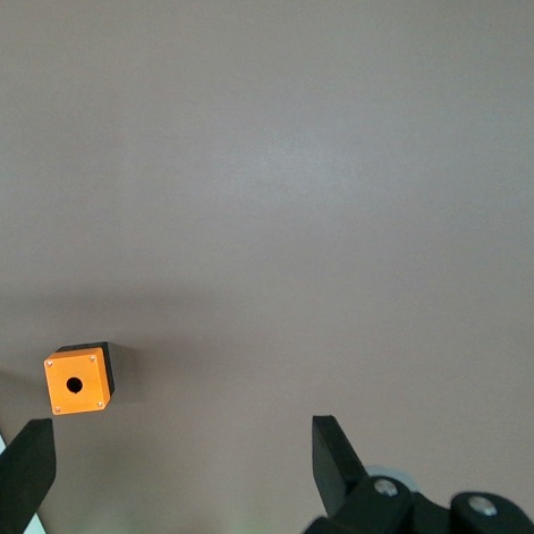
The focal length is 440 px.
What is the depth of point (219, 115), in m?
0.606
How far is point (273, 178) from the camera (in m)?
0.615
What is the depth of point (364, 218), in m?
0.619
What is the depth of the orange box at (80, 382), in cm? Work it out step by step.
True size ≈ 8.8 cm
Edge pixels: (75, 346), (84, 411)
Size in pixels = sqrt((84 - 75)^2 + (411 - 346)^2) = 66 px
Depth = focal length * true size / size in pixels = 440 * 8.8 / 66 = 58.7 cm
